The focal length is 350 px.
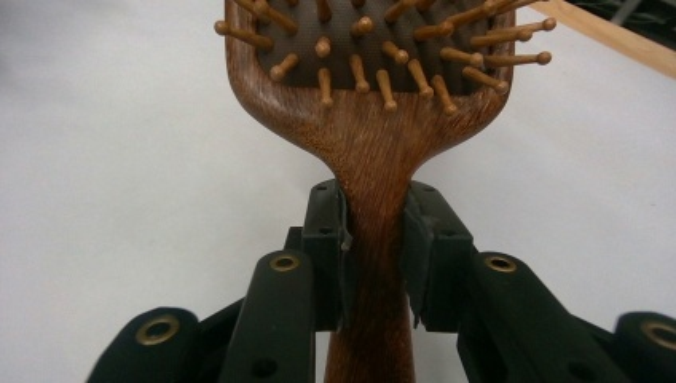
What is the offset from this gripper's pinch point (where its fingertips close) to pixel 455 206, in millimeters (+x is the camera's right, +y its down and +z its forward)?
(59, 2, 88)

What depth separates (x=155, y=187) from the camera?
0.621 ft

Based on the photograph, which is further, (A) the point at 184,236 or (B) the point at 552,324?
(A) the point at 184,236

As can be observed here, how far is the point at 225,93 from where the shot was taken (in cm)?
23.4

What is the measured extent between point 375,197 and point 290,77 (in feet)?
0.109

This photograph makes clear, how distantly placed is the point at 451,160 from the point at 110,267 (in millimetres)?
197

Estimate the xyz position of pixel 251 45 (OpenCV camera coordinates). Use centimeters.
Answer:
(-1.9, -3.2, 7.5)

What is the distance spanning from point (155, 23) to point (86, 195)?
0.160 meters

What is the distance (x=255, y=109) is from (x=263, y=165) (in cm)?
12.8

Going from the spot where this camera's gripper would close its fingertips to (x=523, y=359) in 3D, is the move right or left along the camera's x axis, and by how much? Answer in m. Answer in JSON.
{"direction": "right", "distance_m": 0.017}

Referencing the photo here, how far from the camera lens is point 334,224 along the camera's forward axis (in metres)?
0.072

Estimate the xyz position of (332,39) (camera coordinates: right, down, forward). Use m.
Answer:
(-0.001, -0.034, 0.077)

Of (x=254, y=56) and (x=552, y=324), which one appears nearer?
(x=552, y=324)

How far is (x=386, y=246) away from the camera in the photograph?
0.085 m

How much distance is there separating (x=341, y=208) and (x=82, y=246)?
0.154 meters

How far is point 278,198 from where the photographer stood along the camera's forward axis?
19.2 centimetres

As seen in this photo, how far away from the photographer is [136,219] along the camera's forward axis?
0.178 metres

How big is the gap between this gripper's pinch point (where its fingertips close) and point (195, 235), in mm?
105

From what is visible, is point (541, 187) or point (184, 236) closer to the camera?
point (184, 236)

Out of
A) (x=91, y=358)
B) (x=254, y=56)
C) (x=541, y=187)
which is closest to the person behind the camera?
(x=254, y=56)

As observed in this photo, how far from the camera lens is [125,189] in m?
0.187

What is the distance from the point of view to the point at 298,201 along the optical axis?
0.633 feet

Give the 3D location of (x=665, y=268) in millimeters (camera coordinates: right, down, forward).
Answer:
(180, 43, 189)

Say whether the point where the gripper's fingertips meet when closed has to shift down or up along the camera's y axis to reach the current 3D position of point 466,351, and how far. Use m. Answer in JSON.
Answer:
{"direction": "down", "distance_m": 0.025}

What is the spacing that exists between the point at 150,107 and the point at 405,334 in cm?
21.2

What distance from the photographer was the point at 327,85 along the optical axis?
7.5 centimetres

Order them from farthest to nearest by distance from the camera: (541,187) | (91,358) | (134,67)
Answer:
(134,67), (541,187), (91,358)
